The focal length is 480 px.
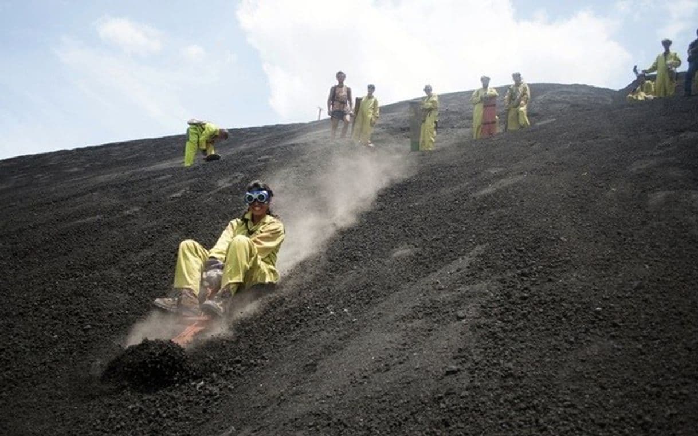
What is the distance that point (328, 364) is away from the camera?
10.8 feet

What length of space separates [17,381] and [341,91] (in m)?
9.40

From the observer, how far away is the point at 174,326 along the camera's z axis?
13.7ft

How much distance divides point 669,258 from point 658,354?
1315 millimetres

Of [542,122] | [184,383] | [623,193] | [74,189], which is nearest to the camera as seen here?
[184,383]

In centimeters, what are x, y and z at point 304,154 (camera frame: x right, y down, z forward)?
(-88, -124, 952)

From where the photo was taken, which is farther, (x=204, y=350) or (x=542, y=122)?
(x=542, y=122)

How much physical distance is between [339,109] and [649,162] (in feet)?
23.9

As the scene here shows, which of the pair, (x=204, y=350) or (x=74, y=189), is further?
(x=74, y=189)

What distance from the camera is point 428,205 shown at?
6.28 m

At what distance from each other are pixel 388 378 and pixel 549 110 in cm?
1603

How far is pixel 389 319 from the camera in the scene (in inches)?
143

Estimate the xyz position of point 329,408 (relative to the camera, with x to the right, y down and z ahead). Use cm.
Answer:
(-11, 109, 275)

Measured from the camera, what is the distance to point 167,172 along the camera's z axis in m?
9.91

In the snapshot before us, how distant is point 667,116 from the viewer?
8.73 meters

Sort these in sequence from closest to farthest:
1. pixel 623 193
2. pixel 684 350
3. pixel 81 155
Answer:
1. pixel 684 350
2. pixel 623 193
3. pixel 81 155

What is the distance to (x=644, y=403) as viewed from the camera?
2.27 metres

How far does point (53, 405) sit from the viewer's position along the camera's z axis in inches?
129

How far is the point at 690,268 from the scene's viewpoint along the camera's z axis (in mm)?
3359

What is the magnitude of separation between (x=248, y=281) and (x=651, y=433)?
3241mm

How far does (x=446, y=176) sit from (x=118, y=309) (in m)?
4.92

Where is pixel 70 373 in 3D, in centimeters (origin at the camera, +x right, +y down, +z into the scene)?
(-211, 118, 365)

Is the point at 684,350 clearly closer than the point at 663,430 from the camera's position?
No
